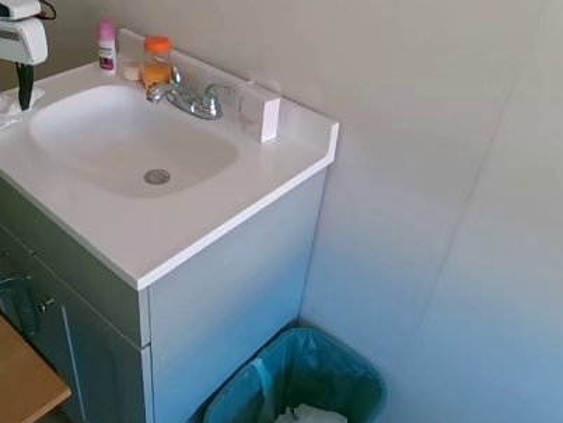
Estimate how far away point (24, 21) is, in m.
0.935
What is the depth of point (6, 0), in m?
0.926
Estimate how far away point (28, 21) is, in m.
0.941
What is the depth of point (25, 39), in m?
0.938
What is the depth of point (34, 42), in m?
0.948
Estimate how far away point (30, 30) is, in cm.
93.8
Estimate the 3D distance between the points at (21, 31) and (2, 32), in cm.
5.9
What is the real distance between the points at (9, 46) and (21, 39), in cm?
3.7
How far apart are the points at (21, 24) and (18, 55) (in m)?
0.061
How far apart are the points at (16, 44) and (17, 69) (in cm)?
5.2
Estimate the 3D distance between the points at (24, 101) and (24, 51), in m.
0.109
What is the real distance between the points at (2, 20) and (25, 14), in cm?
4.4
